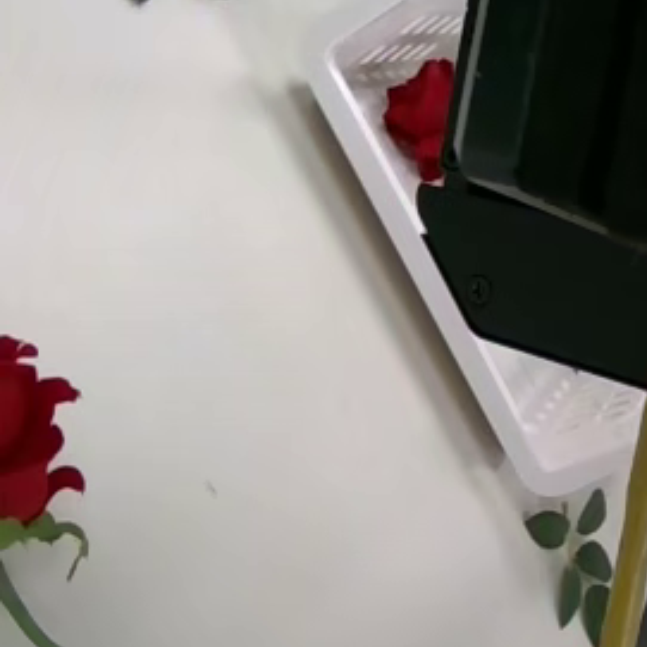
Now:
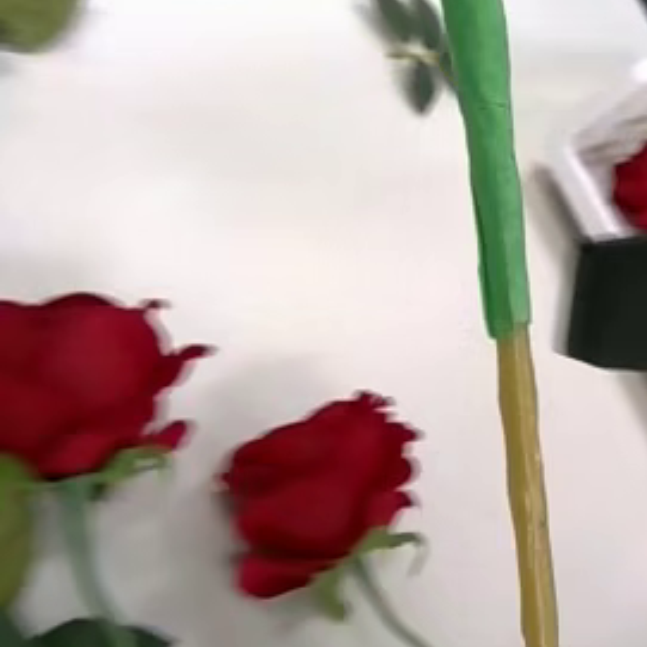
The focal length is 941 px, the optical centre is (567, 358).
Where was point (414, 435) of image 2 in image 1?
[71, 394]
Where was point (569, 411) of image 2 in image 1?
[323, 366]
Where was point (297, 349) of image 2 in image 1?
out of view
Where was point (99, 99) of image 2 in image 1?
out of view
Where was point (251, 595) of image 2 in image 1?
out of view
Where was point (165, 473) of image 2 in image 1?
out of view
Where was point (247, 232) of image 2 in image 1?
out of view
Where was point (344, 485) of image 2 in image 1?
out of view
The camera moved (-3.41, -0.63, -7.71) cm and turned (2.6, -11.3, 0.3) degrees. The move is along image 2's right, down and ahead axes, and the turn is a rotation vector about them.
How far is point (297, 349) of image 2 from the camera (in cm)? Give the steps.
Match in image 1: out of view, so can't triangulate
Depth ≈ 46.8 cm
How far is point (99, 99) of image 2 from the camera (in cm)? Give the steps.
Match in image 1: out of view, so can't triangulate
Depth ≈ 43.1 cm
